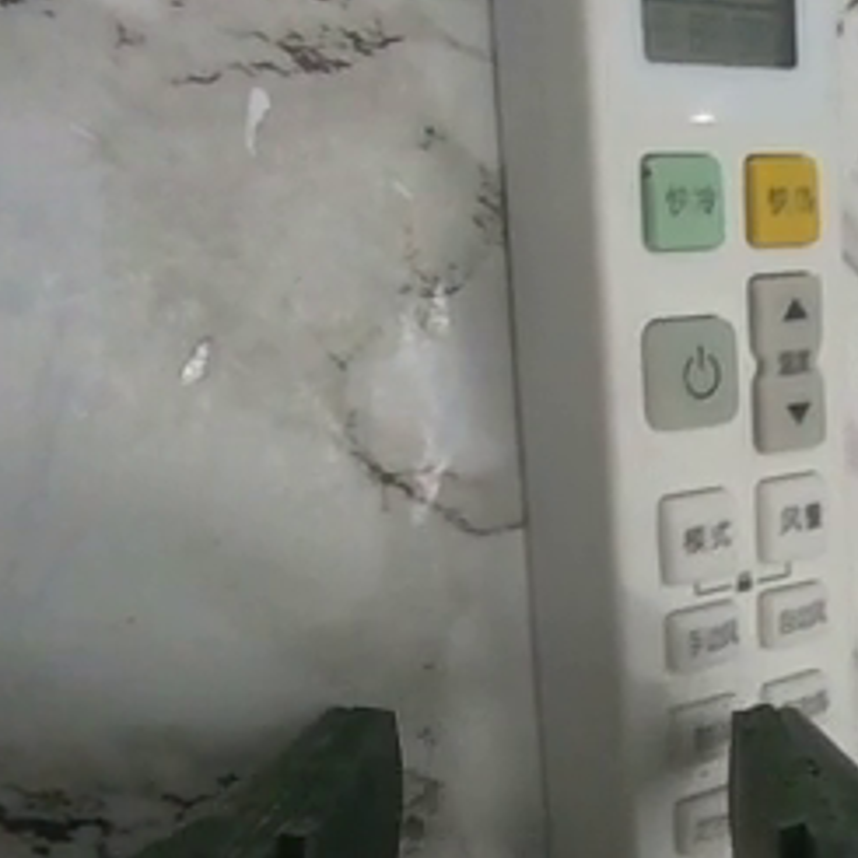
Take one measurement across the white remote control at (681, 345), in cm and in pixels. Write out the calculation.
True span: about 3.7 cm
Edge pixels: (517, 354), (839, 338)
Span in pixels = sqrt((839 - 517)^2 + (354 - 338)^2) = 322 px
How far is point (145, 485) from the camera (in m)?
0.137
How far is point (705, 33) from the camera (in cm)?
14.6
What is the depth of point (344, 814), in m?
0.122
